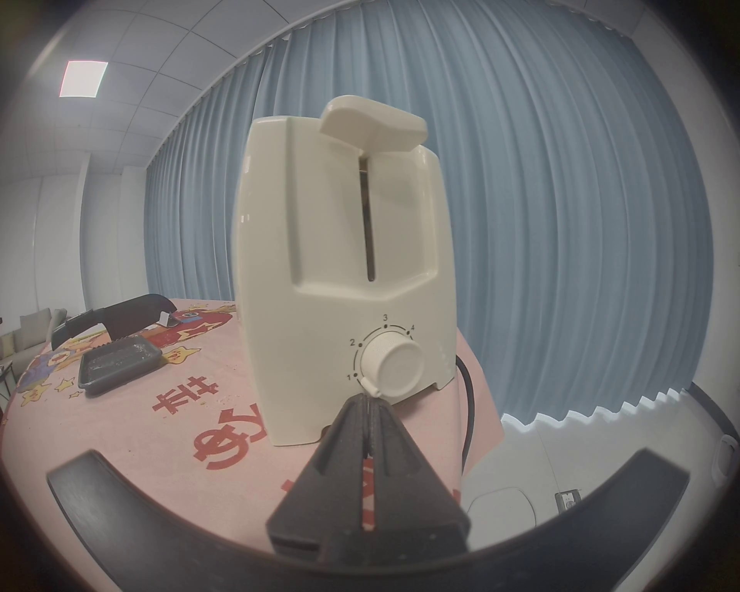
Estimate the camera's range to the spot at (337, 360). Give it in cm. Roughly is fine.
It's about 9 centimeters away.
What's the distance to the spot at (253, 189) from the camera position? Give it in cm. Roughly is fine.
Around 7 centimeters.
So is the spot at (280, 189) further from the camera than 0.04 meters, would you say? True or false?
true
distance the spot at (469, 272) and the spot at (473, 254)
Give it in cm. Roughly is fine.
Estimated: 8 centimeters.
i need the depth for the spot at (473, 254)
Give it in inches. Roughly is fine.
The camera is 30 inches from the spot at (473, 254).
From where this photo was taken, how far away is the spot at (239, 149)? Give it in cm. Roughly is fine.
The spot at (239, 149) sits about 104 centimeters away.
